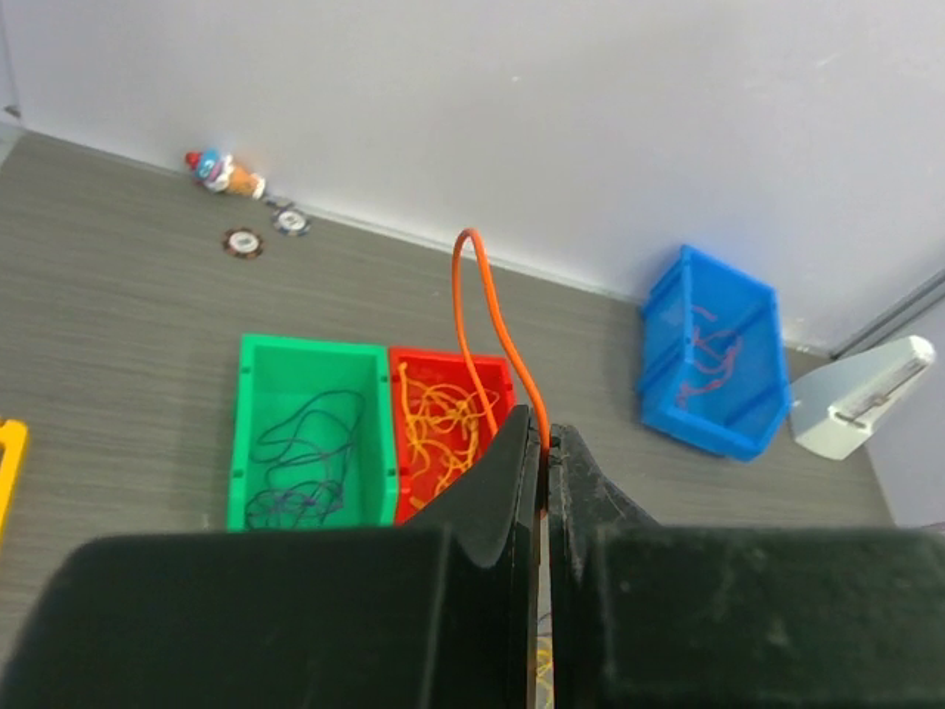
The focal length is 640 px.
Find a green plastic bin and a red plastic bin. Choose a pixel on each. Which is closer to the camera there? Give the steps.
Green plastic bin: at (312, 449), depth: about 57.2 cm
Red plastic bin: at (451, 405), depth: about 64.5 cm
Comparison: 57.2 < 64.5
Answer: green plastic bin
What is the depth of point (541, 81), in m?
0.65
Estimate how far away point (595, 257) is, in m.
0.86
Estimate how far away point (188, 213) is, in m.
0.66
